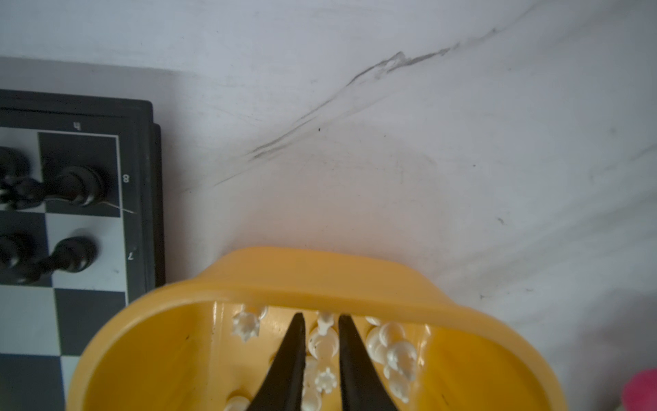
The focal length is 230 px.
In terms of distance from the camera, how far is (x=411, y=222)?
13.2cm

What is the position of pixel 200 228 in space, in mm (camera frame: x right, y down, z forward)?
(-68, 18, 130)

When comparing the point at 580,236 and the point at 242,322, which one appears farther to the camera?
the point at 580,236

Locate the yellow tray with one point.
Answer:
(320, 281)

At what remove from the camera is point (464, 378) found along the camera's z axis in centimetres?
11.4

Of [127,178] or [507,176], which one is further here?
[507,176]

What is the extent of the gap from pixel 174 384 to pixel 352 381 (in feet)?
0.37

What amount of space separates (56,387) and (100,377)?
9.3 centimetres

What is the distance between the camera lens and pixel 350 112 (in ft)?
0.40

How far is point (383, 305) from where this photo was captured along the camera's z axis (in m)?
0.07

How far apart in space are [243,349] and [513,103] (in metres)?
0.20

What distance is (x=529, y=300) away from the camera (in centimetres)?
13.9

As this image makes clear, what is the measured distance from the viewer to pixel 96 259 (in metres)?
0.11

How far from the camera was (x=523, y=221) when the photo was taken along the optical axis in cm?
13.2

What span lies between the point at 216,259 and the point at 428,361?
0.451 feet

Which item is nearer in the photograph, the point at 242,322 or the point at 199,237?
the point at 242,322

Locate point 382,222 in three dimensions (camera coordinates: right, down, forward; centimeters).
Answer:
(3.5, 1.4, 13.1)

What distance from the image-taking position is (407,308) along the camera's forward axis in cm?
6.8
